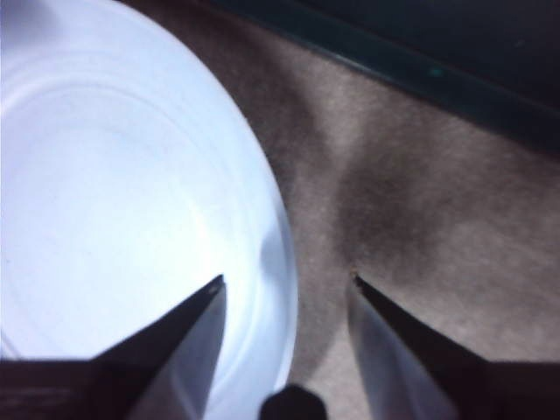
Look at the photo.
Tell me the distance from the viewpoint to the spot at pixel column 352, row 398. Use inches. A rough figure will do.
About 6 in from the camera.
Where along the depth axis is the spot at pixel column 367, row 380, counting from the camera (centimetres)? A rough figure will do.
Its depth is about 11 cm.
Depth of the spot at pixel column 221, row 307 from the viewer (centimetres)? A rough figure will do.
Its depth is about 12 cm.
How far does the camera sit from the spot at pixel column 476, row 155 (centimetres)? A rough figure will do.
Looks like 12 cm.
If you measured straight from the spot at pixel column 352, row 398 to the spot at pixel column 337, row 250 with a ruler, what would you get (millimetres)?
Just about 57 mm.
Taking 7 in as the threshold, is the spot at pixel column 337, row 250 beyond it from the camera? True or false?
false
